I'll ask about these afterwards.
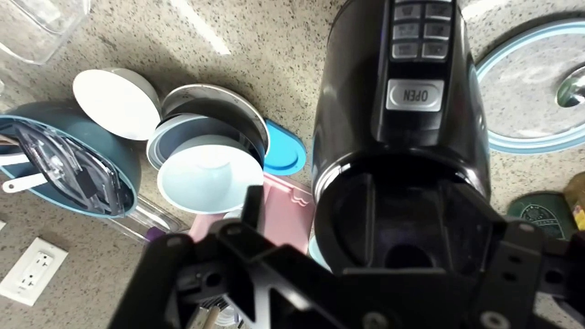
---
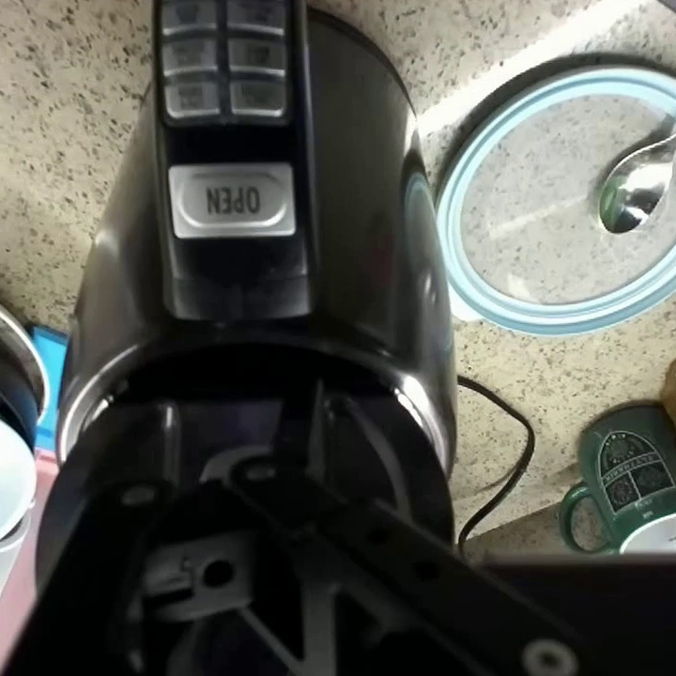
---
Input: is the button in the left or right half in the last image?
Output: left
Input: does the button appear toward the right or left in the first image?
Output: right
